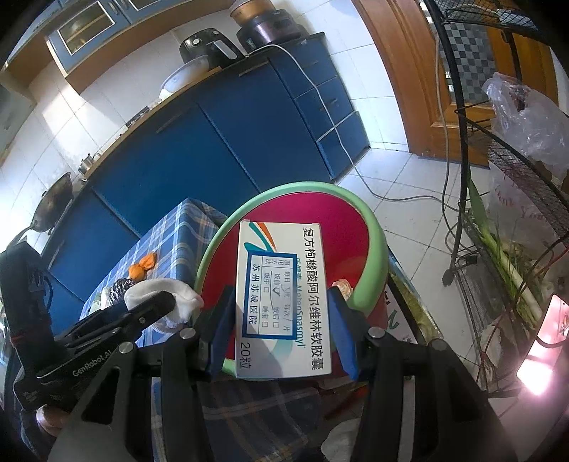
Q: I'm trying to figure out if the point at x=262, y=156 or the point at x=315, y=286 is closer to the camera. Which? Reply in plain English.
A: The point at x=315, y=286 is closest.
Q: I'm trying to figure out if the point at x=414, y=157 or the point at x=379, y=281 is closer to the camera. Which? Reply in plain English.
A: The point at x=379, y=281 is closest.
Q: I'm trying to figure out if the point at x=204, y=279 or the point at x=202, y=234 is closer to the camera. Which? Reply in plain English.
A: The point at x=204, y=279 is closest.
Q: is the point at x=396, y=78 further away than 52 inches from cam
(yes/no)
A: No
